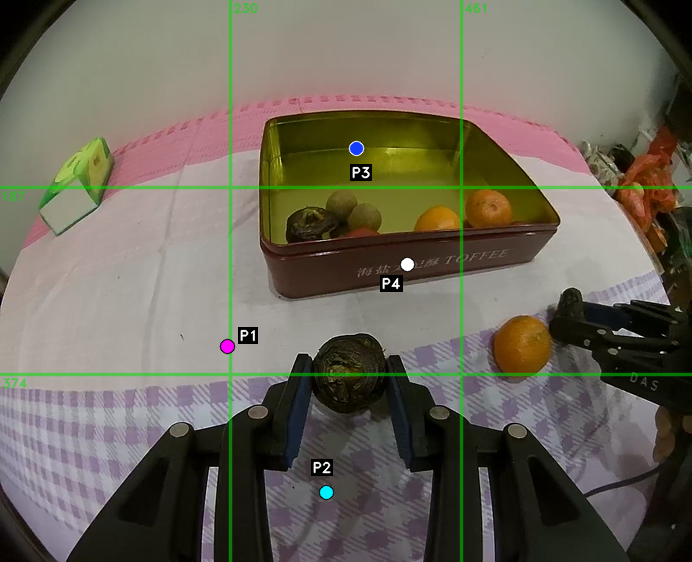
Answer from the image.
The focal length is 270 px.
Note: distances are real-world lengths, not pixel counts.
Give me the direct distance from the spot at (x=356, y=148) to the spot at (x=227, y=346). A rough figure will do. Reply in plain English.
The direct distance between the spot at (x=356, y=148) and the spot at (x=227, y=346) works out to 24 cm.

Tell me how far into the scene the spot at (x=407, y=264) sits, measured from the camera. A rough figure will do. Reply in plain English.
From the lens, the spot at (x=407, y=264) is about 16 cm away.

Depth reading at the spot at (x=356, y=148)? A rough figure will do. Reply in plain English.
The spot at (x=356, y=148) is at a depth of 27 cm.

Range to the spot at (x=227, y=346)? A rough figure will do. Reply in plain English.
The estimated depth of the spot at (x=227, y=346) from the camera is 15 cm.

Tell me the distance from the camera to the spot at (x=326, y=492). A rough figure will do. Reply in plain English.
The camera sees the spot at (x=326, y=492) at a depth of 12 cm.

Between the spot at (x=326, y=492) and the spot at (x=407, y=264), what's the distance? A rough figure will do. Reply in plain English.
Taking depth into account, the spot at (x=326, y=492) and the spot at (x=407, y=264) are 14 cm apart.

